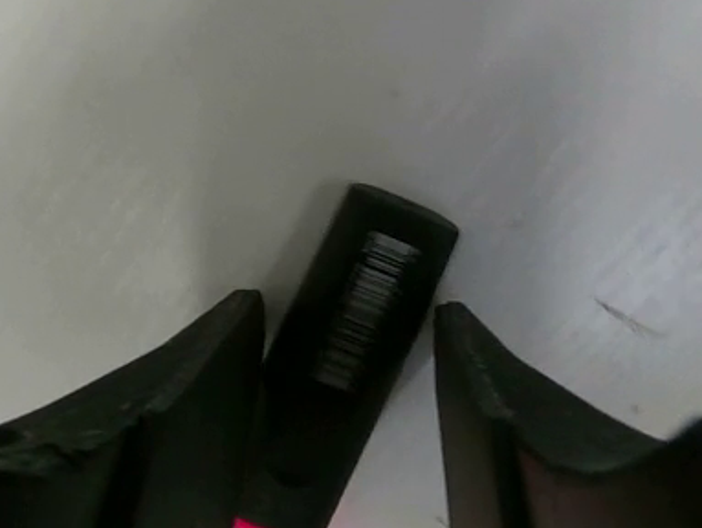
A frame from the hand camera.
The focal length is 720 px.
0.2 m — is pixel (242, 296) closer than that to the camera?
Yes
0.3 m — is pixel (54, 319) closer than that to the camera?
Yes
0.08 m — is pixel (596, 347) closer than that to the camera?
No
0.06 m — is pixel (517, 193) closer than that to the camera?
No
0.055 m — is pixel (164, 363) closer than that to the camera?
No
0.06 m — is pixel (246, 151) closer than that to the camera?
No
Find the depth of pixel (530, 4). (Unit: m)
0.13 m
